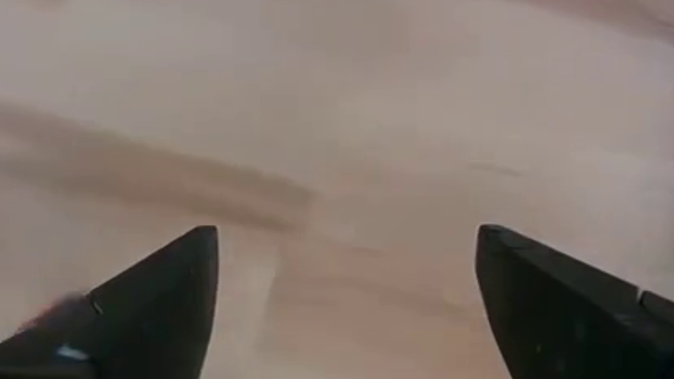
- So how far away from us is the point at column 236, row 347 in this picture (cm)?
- 16.6 cm
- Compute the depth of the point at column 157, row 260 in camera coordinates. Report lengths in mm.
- 87 mm
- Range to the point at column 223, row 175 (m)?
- 0.156 m
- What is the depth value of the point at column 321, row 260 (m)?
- 0.159 m
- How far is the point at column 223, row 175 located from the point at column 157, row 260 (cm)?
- 7.1 cm
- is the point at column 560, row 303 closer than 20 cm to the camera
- yes
